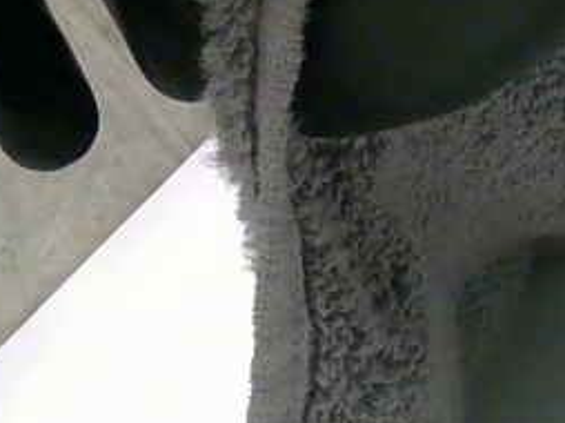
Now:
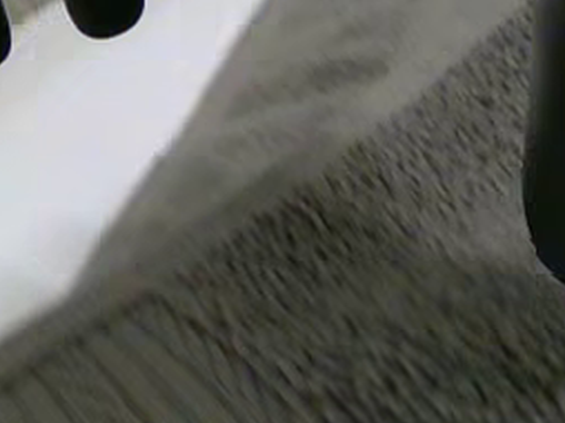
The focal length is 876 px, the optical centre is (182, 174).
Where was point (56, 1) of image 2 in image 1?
[210, 137]
